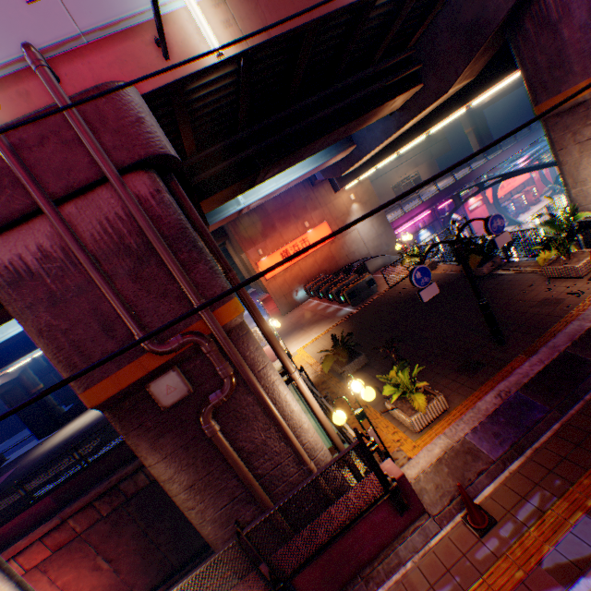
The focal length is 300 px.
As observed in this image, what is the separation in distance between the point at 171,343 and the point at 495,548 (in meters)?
6.09

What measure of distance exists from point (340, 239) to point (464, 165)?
4394 centimetres

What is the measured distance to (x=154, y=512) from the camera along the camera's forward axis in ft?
47.1

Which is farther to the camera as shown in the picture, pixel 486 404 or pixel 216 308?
pixel 486 404

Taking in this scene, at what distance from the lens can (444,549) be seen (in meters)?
4.84

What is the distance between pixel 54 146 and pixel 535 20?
11963 millimetres

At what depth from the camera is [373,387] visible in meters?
9.34

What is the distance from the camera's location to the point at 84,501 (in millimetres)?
13336

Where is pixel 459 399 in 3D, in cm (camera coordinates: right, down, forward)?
(397, 251, 715)

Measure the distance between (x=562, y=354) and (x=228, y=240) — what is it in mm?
25160

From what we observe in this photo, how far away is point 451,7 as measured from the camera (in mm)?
9000

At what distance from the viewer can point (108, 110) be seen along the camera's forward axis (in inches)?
193

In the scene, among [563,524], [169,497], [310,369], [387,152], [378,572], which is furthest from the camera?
[387,152]

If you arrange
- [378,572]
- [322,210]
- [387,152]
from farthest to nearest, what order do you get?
[322,210] > [387,152] > [378,572]

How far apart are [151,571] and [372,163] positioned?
2496 cm

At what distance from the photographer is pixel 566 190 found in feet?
31.7

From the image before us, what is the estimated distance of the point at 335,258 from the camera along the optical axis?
24.7 metres

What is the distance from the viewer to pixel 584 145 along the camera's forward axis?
28.3 ft

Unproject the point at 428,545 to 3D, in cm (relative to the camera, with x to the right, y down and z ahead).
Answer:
(226, 423, 500)

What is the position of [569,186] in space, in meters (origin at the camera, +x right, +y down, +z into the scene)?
(8.82, -3.52, 9.52)

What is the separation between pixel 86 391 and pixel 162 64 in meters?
6.36

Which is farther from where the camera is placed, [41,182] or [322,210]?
[322,210]

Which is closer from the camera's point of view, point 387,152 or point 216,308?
point 216,308
